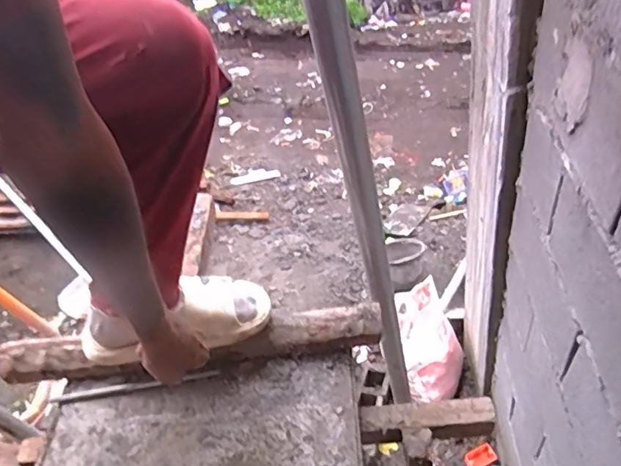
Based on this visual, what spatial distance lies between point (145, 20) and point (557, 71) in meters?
0.634

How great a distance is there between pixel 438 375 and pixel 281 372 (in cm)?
133.8

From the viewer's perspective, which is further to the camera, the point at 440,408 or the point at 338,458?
the point at 440,408

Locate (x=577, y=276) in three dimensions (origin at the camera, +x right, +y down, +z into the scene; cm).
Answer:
(44.9, 7.3, 78.6)

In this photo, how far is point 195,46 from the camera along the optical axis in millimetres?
511

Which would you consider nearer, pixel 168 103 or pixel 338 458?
pixel 168 103

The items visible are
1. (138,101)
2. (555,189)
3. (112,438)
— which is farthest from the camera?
(555,189)

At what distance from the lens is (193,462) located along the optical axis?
726 millimetres

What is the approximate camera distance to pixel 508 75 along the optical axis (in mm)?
983

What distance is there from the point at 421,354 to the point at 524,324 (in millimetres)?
894

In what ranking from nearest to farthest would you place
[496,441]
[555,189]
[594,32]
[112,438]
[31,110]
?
[31,110] → [594,32] → [112,438] → [555,189] → [496,441]

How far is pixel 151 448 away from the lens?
749mm

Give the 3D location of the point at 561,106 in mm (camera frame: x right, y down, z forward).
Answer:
(413, -208, 782)

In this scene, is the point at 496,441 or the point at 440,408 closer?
the point at 440,408

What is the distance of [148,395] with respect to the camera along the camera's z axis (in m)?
0.806

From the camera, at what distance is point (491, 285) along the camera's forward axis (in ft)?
4.873

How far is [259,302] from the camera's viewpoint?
2.676 ft

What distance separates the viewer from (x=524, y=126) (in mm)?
1005

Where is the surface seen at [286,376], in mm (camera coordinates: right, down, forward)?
(-33, 228, 798)

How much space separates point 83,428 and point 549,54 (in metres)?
0.957

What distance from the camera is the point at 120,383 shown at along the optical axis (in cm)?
83.5

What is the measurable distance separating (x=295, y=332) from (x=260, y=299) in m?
0.076

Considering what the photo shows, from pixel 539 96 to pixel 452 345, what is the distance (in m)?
1.369
